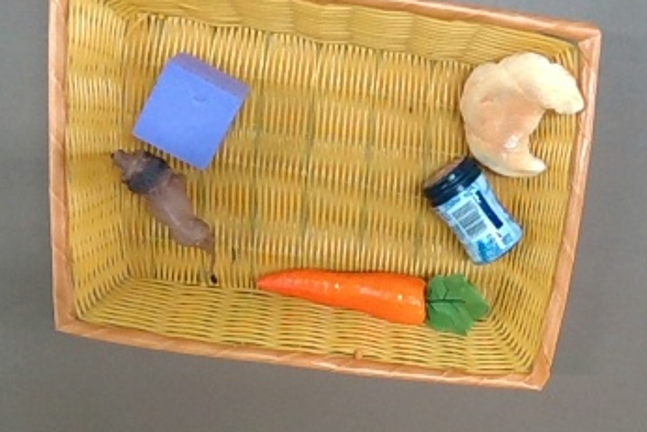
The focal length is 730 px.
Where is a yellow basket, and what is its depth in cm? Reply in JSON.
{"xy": [348, 118], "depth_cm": 58.7}
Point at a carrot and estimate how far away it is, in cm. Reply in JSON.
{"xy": [444, 302], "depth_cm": 59.4}
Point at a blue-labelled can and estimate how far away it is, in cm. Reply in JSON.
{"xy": [460, 197], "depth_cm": 56.1}
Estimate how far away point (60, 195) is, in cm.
53.4
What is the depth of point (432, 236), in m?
0.609
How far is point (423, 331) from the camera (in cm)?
60.6
